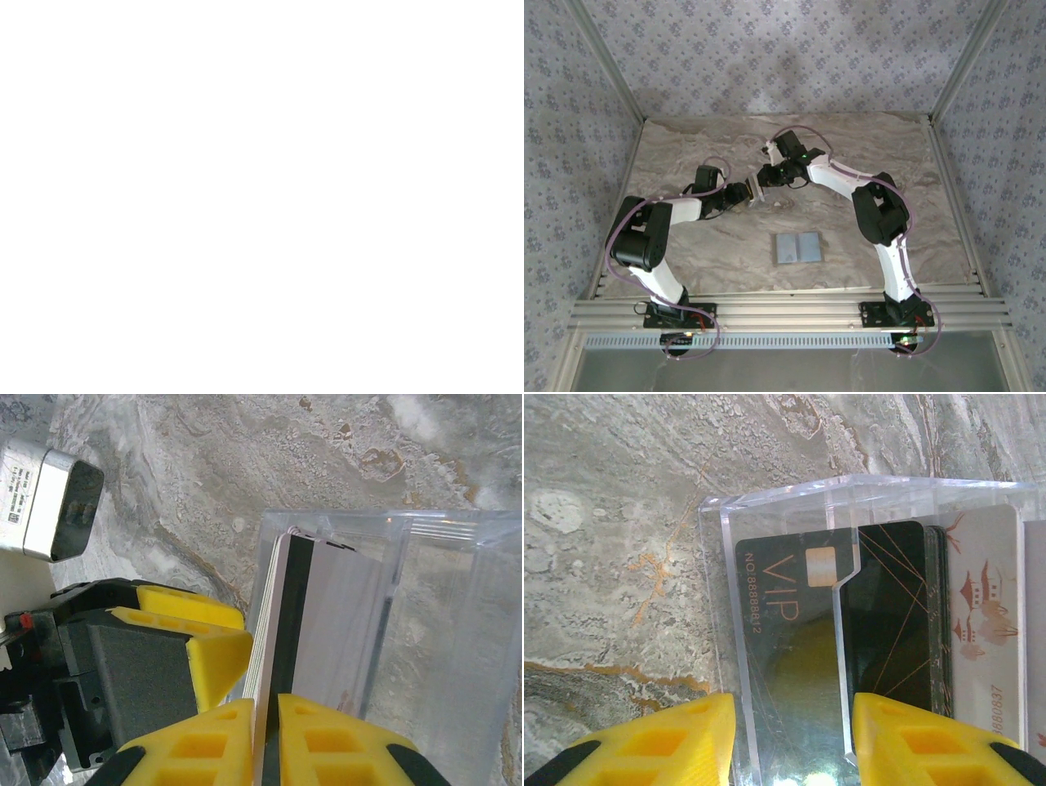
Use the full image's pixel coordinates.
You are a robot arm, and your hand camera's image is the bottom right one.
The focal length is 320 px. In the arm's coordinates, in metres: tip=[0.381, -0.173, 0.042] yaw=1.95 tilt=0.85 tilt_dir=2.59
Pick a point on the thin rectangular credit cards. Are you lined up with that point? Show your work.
Thin rectangular credit cards: at (891, 623)
Where the gripper would land if lowered straight down: (765, 700)
Error right in the image ≈ 0.019 m
Error up in the image ≈ 0.026 m
Image right, in the arm's axes = (cos(yaw), sin(yaw)) = (cos(1.95), sin(1.95)) = (-0.370, 0.929)
Image up, in the arm's axes = (-sin(yaw), cos(yaw)) = (-0.929, -0.370)
Move = error right × image right + error up × image up = 0.019 × (-0.370, 0.929) + 0.026 × (-0.929, -0.370) = (-0.031, 0.008) m
Goal = tip + move = (0.381, -0.173) + (-0.031, 0.008) = (0.350, -0.165) m
Distance to move = √((-0.031)² + 0.008²) = 0.032 m
Lined up (within 0.02 m)? 0.032 ≥ 0.02, so no
